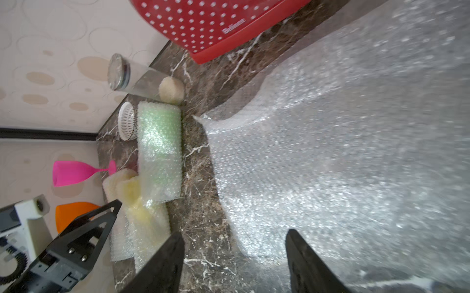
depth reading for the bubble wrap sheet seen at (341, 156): 24.1 cm
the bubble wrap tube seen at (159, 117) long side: 22.0 cm
